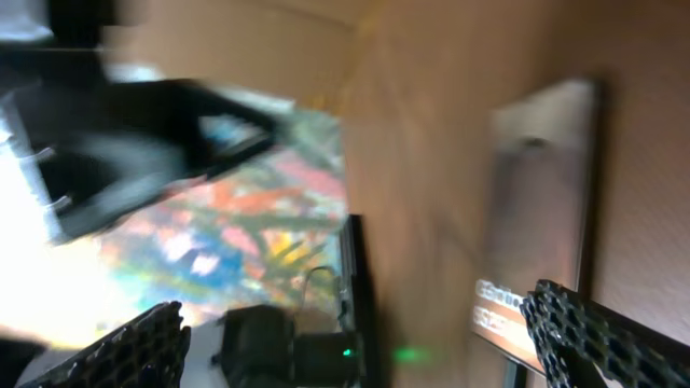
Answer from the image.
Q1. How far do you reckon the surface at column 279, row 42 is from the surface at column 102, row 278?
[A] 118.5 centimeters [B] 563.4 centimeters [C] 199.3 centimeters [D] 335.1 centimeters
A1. [A]

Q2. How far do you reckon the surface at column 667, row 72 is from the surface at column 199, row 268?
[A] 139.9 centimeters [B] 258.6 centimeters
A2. [A]

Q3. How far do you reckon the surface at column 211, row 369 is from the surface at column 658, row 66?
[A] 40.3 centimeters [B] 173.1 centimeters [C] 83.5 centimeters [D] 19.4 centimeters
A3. [A]

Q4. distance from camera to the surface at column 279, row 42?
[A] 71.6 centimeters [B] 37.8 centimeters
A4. [A]

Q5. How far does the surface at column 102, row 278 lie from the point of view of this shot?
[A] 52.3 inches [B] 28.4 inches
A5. [A]

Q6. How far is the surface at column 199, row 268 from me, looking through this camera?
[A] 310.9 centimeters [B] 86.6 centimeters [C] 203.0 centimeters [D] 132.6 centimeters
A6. [D]

